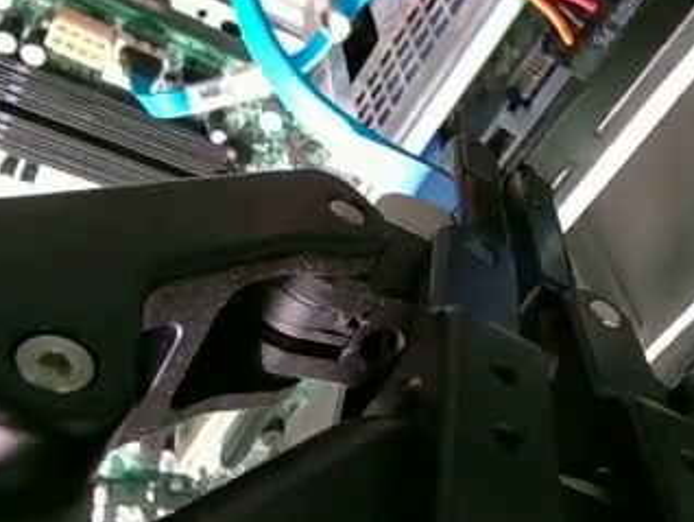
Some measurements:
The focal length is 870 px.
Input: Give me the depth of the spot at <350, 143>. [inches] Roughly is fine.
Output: Approx. 6 inches
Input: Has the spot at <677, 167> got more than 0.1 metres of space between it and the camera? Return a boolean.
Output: True
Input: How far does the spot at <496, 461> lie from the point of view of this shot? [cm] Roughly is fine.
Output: Approx. 8 centimetres
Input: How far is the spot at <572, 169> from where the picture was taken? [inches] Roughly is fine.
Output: Approx. 7 inches
